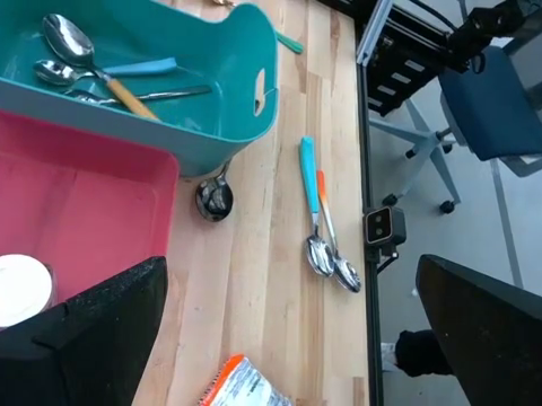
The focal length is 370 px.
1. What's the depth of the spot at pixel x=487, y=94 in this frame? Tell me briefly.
The spot at pixel x=487, y=94 sits about 1492 mm away.
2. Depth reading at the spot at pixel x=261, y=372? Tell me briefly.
It's roughly 377 mm from the lens.
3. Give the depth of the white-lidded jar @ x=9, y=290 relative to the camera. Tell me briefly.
I'd say 214 mm.
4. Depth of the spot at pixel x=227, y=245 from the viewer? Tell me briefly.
Its depth is about 411 mm.
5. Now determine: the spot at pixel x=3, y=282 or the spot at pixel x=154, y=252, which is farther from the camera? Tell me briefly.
Farther: the spot at pixel x=154, y=252
